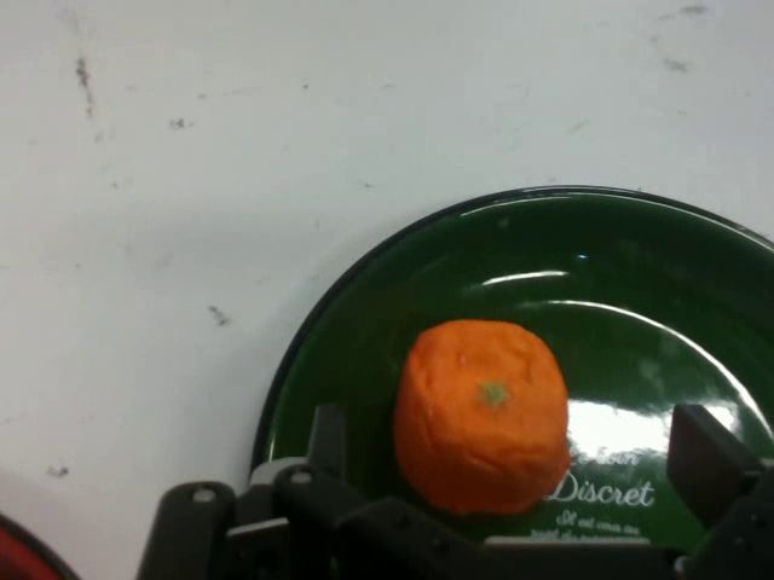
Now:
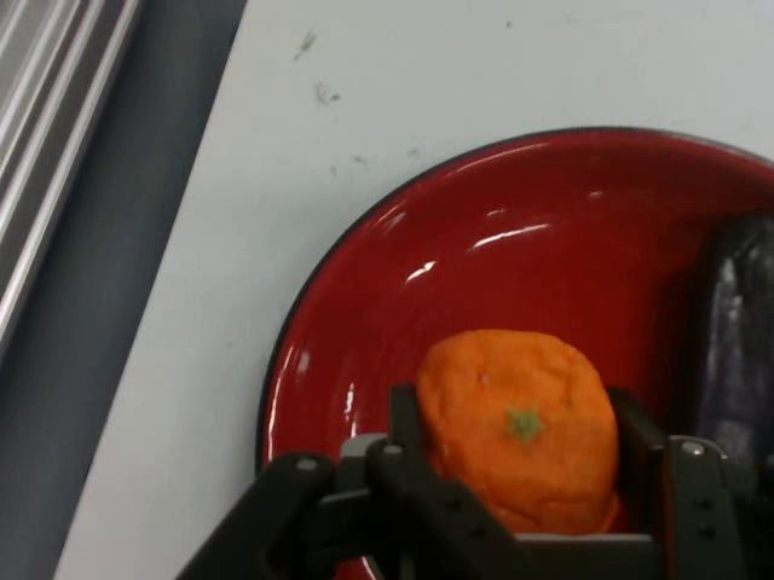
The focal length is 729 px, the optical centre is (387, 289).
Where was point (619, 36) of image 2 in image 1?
out of view
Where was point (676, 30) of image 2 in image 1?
[42, 295]
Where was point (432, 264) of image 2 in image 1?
out of view
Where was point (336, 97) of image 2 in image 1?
out of view
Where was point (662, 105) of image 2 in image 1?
[2, 399]
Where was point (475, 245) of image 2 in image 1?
out of view
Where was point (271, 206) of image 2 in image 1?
out of view
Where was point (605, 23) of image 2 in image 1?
out of view
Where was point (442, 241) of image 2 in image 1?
out of view
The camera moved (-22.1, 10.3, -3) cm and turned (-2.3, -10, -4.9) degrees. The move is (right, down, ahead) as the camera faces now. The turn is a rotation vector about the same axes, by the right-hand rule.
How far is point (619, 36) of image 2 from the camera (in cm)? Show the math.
Same point in image 1: out of view, so can't triangulate
Estimated depth ≈ 35.2 cm
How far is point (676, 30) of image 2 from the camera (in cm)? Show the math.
Same point in image 1: (42, 295)
Lens distortion: small
With the camera's turn undone = (42, 295) rotated by (2.3, 10, 4.9) degrees = (189, 244)
Disparity in x = 189 − 676 = -487 px
Pixels from centre = 189 − 387 = -198 px
Depth = (focal length × move right − pixels from centre × move ahead) ÷ disparity = (729 × (-22.1) − (-198) × (-3)) ÷ (-487) = (-16110.9 − 594) ÷ (-487) = -16704.9 ÷ (-487) = 34.3 cm
